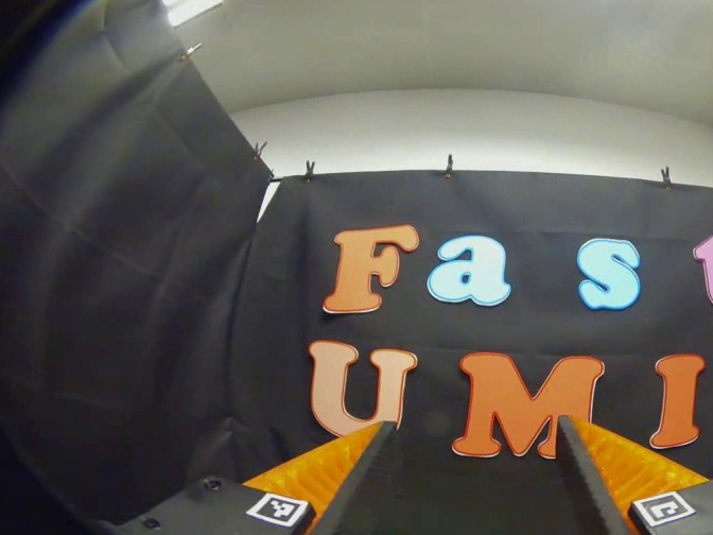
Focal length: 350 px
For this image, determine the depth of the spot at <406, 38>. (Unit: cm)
Approximately 211.4 centimeters.

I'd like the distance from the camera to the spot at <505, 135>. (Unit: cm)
Estimated at 221.7 centimeters.

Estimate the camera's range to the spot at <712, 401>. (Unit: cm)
I'd say 38.4 centimeters.

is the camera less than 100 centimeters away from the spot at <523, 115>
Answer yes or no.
No

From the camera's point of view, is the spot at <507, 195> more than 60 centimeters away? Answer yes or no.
Yes

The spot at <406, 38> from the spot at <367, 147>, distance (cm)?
Roughly 110.0 centimeters.

